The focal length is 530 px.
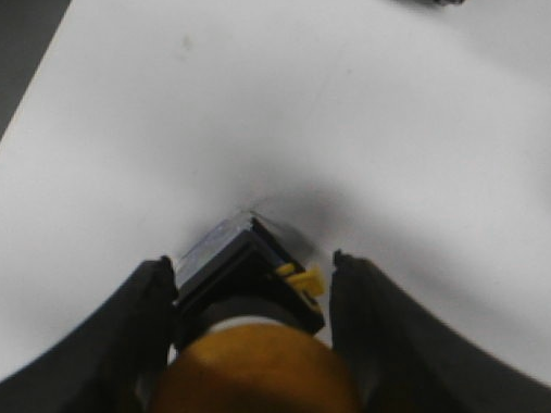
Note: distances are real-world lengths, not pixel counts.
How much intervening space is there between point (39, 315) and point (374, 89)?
0.413 feet

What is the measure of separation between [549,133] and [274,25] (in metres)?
0.086

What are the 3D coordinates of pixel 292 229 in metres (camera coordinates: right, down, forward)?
(0.005, 0.007, 0.165)

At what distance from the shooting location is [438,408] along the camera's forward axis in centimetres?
7.5

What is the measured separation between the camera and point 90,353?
0.081 meters

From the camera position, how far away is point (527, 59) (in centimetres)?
15.5

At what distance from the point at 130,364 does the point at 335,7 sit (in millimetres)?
112

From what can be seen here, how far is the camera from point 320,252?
166mm

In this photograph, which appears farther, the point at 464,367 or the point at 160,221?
the point at 160,221

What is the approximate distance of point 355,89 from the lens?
6.17 inches

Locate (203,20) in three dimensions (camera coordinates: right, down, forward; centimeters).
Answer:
(-2.1, -5.5, 15.3)

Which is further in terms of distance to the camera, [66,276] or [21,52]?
[21,52]

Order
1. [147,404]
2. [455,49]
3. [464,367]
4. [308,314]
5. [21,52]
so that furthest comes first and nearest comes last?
[21,52], [455,49], [308,314], [147,404], [464,367]

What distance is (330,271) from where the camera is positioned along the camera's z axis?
167 mm

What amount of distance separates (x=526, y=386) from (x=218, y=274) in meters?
0.073

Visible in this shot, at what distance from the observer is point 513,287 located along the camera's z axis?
167 mm

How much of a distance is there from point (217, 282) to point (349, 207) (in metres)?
0.053

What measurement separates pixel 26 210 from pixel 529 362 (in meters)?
0.162

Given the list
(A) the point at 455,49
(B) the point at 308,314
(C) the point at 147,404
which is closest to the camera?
(C) the point at 147,404

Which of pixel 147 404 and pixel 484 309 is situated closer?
pixel 147 404

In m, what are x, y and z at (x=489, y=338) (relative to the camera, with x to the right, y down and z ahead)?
(0.065, 0.040, 0.170)

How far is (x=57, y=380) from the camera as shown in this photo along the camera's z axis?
73 millimetres

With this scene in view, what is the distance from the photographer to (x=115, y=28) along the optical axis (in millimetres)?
153
